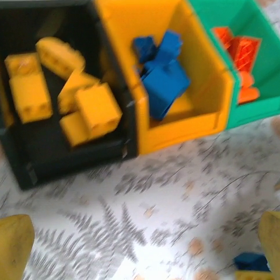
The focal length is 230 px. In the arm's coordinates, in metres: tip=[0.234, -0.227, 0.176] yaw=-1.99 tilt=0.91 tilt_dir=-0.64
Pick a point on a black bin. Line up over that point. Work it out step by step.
Black bin: pixel (23, 169)
Where the gripper would land: (102, 236)
Gap right in the image: about -0.077 m
Gap up in the image: about 0.052 m
Image right, in the arm's axes = (cos(yaw), sin(yaw)) = (cos(-1.99), sin(-1.99)) = (-0.407, -0.913)
Image up, in the arm's axes = (-sin(yaw), cos(yaw)) = (0.913, -0.407)
Move = gap right * image right + gap up * image up = -0.077 * (-0.407, -0.913) + 0.052 * (0.913, -0.407) = (0.079, 0.049) m
New position = tip + move = (0.234, -0.227) + (0.079, 0.049) = (0.313, -0.178) m
Length of the move = sqrt(0.079^2 + 0.049^2) = 0.093 m
Already lined up (within 0.02 m)? 0.093 >= 0.02, so no
